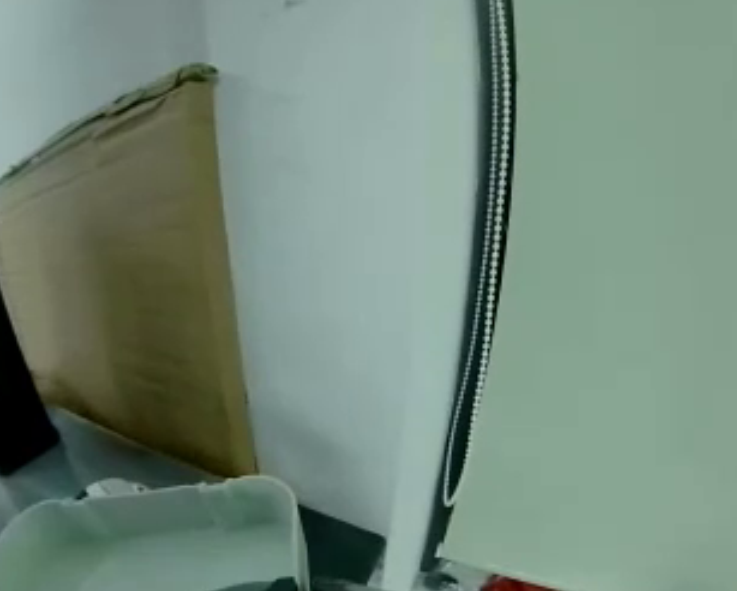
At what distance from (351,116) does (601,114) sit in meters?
0.251

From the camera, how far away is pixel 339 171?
0.469 ft

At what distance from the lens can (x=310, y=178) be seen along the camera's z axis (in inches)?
5.81

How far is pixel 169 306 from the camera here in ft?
0.580

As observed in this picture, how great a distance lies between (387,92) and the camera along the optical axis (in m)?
0.131

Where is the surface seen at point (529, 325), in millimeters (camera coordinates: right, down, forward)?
(147, 23, 327)

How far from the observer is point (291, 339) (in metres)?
0.169

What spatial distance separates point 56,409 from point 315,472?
9.37 inches

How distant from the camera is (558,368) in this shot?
324 millimetres

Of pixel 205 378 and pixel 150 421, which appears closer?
pixel 205 378

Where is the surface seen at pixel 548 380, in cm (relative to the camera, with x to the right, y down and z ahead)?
(17.4, 7.4, 32.9)

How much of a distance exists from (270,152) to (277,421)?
13.5 centimetres

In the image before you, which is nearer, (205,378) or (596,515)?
(205,378)

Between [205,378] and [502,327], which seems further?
[502,327]

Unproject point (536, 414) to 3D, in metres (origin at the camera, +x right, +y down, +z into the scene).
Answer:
(0.171, 0.111, 0.339)

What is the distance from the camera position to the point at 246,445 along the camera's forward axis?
192 millimetres

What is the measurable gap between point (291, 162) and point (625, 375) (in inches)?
13.09

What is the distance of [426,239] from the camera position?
5.66 inches

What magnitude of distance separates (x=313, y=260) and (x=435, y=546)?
17.52 inches

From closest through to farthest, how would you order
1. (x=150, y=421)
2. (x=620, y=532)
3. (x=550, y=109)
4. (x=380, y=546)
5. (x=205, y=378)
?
(x=380, y=546) < (x=205, y=378) < (x=150, y=421) < (x=550, y=109) < (x=620, y=532)

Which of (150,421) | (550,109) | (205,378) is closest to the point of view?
(205,378)

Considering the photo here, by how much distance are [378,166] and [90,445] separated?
251mm

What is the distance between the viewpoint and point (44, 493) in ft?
0.461
